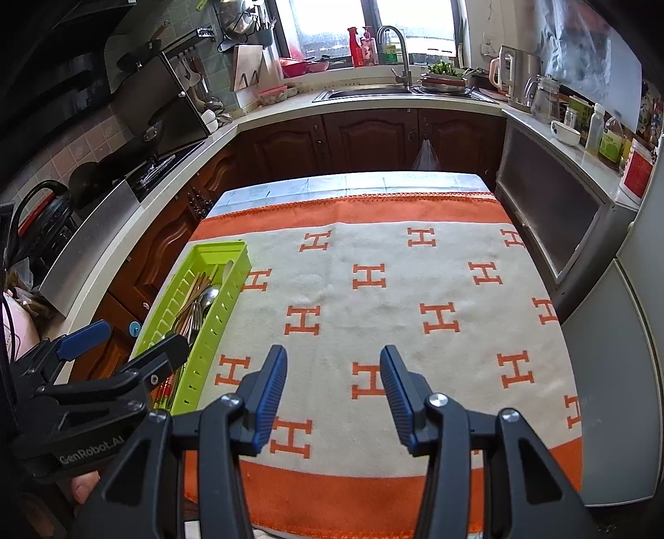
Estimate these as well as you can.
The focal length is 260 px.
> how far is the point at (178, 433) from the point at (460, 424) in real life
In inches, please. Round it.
roughly 4 in
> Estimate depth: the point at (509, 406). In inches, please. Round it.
roughly 8 in
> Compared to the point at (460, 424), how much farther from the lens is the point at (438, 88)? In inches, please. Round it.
roughly 28 in
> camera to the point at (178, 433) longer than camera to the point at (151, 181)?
no
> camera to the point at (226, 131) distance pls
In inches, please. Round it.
roughly 31 in
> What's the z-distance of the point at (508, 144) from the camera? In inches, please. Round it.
roughly 27 in
